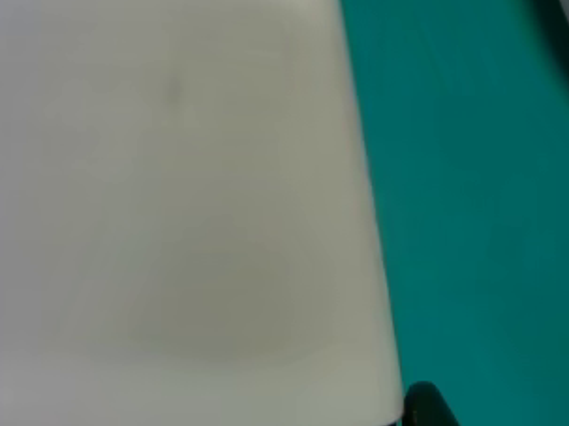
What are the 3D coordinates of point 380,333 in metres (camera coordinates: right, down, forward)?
(0.025, 0.031, 0.156)

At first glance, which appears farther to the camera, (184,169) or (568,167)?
(568,167)

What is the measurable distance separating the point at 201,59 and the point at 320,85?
2.8cm

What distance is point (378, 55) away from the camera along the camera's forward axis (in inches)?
6.04

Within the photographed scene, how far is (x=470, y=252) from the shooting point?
16.3 cm

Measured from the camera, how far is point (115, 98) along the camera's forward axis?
13.8 cm

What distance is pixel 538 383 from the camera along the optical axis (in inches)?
6.71

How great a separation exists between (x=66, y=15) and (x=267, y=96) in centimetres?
4.4

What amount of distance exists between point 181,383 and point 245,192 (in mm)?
45

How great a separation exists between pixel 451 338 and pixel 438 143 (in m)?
0.054

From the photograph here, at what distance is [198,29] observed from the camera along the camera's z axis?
0.141 m

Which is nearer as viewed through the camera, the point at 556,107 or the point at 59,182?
the point at 59,182

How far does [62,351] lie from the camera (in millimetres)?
137

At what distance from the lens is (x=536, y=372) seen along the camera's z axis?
0.559 feet

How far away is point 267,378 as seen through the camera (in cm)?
14.6

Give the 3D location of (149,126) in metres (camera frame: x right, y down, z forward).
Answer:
(-0.029, -0.019, 0.140)

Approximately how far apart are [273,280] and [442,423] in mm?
75

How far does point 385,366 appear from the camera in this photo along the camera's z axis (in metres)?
0.157

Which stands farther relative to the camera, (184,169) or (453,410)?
(453,410)

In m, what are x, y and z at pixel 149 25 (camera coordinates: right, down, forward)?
(-0.029, -0.041, 0.138)
